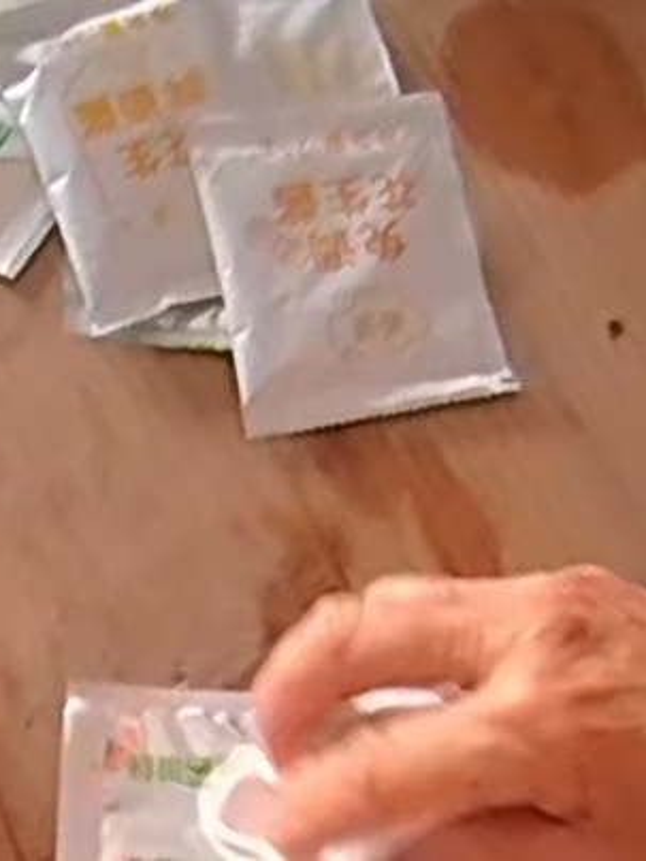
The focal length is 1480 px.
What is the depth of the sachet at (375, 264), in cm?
43.1
